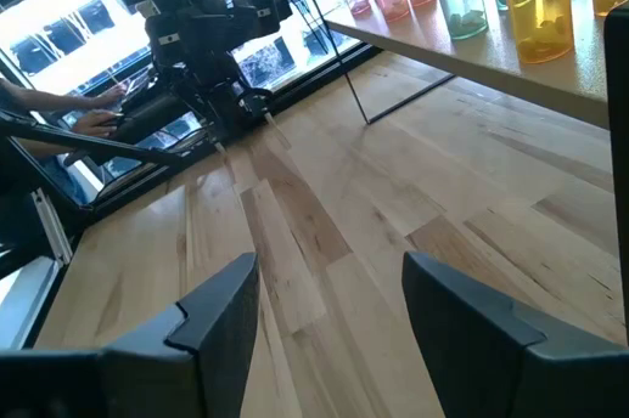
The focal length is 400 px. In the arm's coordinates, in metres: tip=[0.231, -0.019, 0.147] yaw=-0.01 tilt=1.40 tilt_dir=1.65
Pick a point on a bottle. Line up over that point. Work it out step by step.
Bottle: at (469, 9)
Going straight down, the gripper lands: below the image
Error right in the image ≈ 0.101 m
Error up in the image ≈ 0.173 m
Image right, in the arm's axes = (cos(yaw), sin(yaw)) = (cos(-0.01), sin(-0.01)) = (1.000, -0.010)
Image up, in the arm's axes = (-sin(yaw), cos(yaw)) = (0.010, 1.000)
Move = error right × image right + error up × image up = 0.101 × (1.000, -0.010) + 0.173 × (0.010, 1.000) = (0.103, 0.172) m
Target = tip + move = (0.231, -0.019) + (0.103, 0.172) = (0.334, 0.153) m
Length of the move = √(0.103² + 0.172²) = 0.200 m
Lined up before the move (within 0.02 m)? 0.200 ≥ 0.02, so no
